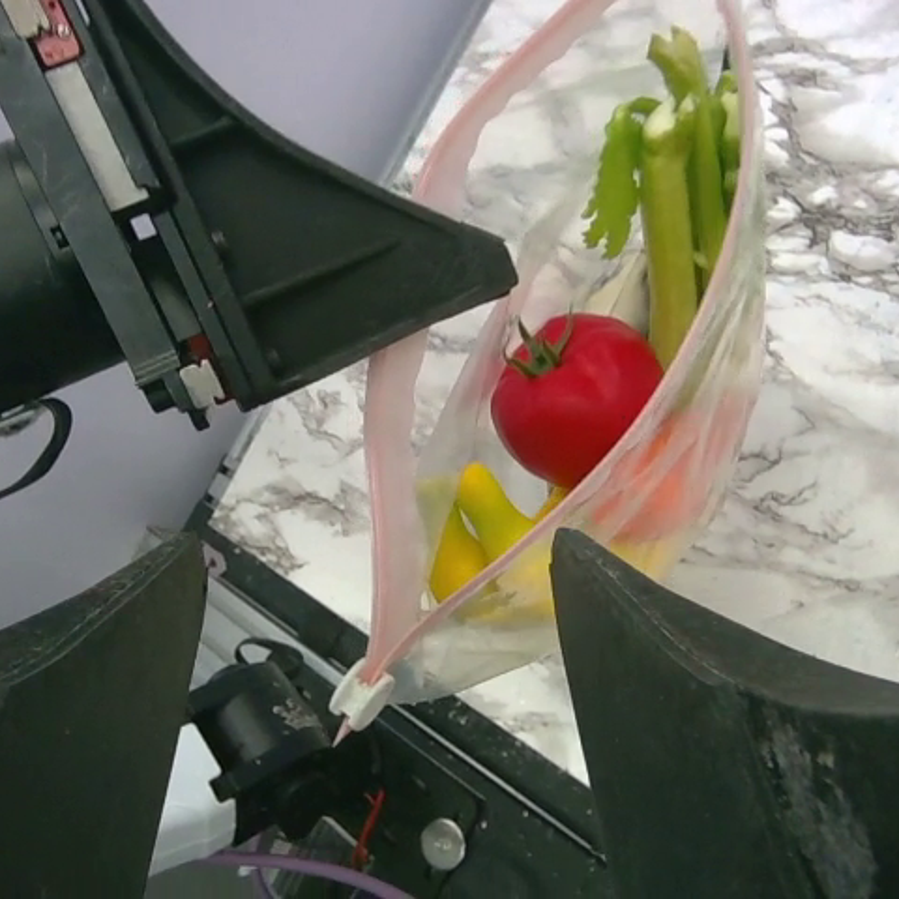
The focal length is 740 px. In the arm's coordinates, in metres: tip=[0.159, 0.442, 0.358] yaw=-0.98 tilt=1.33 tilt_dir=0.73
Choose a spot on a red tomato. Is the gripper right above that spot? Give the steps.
Red tomato: pixel (574, 388)
Going straight down, the gripper lands at: (693, 693)
Error right in the image ≈ 0.004 m
Error up in the image ≈ 0.105 m
Image right, in the arm's axes = (cos(yaw), sin(yaw)) = (cos(-0.98), sin(-0.98)) = (0.557, -0.830)
Image up, in the arm's axes = (-sin(yaw), cos(yaw)) = (0.830, 0.557)
Move = error right × image right + error up × image up = 0.004 × (0.557, -0.830) + 0.105 × (0.830, 0.557) = (0.089, 0.055) m
Target = tip + move = (0.159, 0.442) + (0.089, 0.055) = (0.248, 0.497) m
Distance to move = √(0.089² + 0.055²) = 0.105 m
Lined up (within 0.02 m)? 0.105 ≥ 0.02, so no
